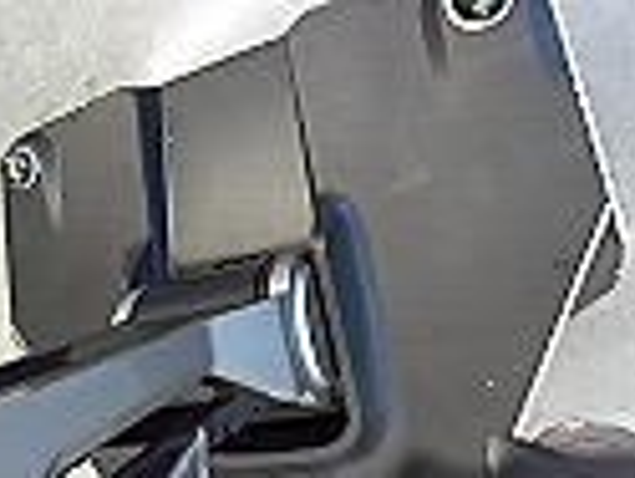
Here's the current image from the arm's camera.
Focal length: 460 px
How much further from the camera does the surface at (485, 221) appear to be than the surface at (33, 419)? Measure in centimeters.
About 22.2 cm.
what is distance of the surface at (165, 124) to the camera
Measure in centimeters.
About 54.4 cm.
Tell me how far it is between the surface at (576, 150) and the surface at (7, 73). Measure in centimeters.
About 101.2 cm.
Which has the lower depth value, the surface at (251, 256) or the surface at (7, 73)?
The surface at (251, 256).
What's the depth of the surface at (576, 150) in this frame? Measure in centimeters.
About 37.0 cm.
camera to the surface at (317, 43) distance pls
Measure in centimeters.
About 44.4 cm.
